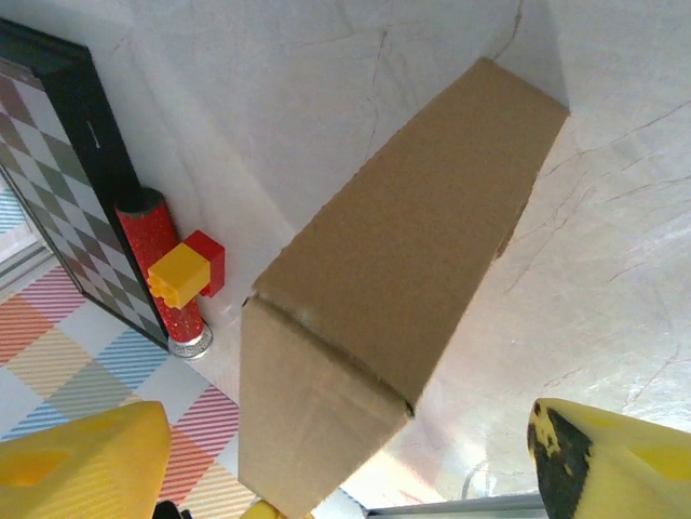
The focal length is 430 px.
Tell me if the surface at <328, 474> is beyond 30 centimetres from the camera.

no

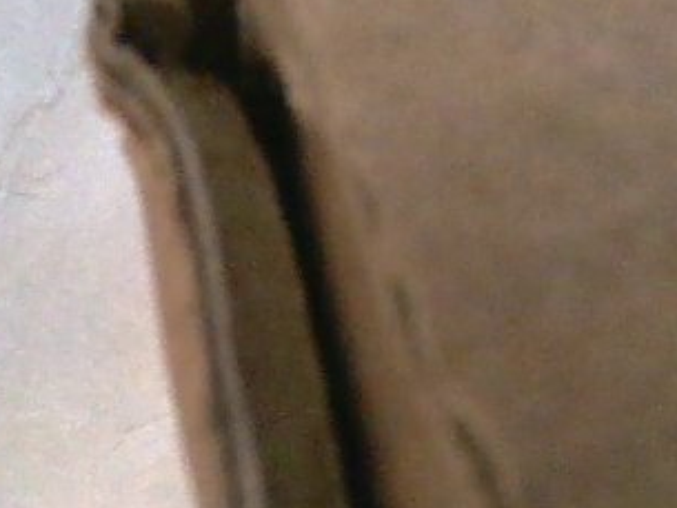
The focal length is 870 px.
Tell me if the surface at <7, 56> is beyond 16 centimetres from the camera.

yes

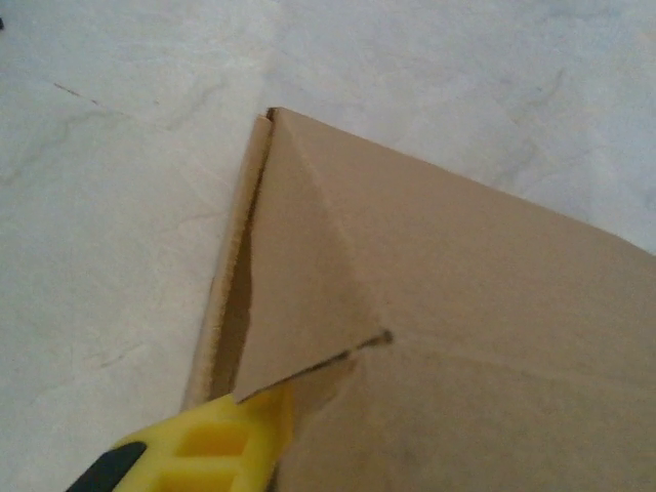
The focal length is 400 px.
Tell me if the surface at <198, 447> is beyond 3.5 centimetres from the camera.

yes

